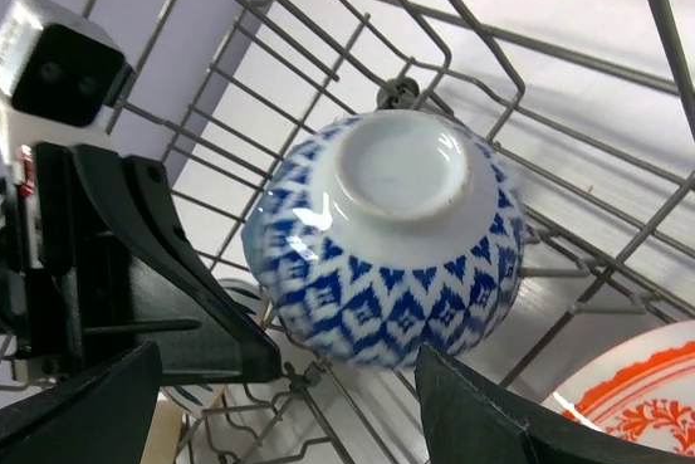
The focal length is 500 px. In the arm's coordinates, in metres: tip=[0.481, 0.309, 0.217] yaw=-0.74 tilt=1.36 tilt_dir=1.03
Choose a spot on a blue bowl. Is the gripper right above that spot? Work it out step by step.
Blue bowl: pixel (387, 239)
Spot straight below the gripper: (526, 424)
Gap right in the image ≈ 0.025 m (as if seen from straight overhead; perspective puts the point's pixel left of the landing spot)
Gap up in the image ≈ 0.039 m
Image right, in the arm's axes = (cos(yaw), sin(yaw)) = (cos(-0.74), sin(-0.74)) = (0.738, -0.674)
Image up, in the arm's axes = (-sin(yaw), cos(yaw)) = (0.674, 0.738)
Move = gap right × image right + gap up × image up = 0.025 × (0.738, -0.674) + 0.039 × (0.674, 0.738) = (0.045, 0.012) m
Goal = tip + move = (0.481, 0.309) + (0.045, 0.012) = (0.526, 0.321) m
Length of the move = √(0.045² + 0.012²) = 0.047 m
Lined up (within 0.02 m)? 0.047 ≥ 0.02, so no
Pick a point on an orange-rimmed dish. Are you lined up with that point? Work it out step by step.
Orange-rimmed dish: pixel (632, 396)
Spot straight below the gripper: (526, 424)
Gap right in the image ≈ 0.074 m
Gap up in the image ≈ -0.013 m (as if seen from straight overhead; perspective puts the point's pixel above the landing spot)
Image right, in the arm's axes = (cos(yaw), sin(yaw)) = (cos(-0.74), sin(-0.74)) = (0.738, -0.674)
Image up, in the arm's axes = (-sin(yaw), cos(yaw)) = (0.674, 0.738)
Move = gap right × image right + gap up × image up = 0.074 × (0.738, -0.674) + (-0.013) × (0.674, 0.738) = (0.046, -0.059) m
Goal = tip + move = (0.481, 0.309) + (0.046, -0.059) = (0.527, 0.250) m
Length of the move = √(0.046² + (-0.059)²) = 0.075 m
Lined up (within 0.02 m)? 0.075 ≥ 0.02, so no
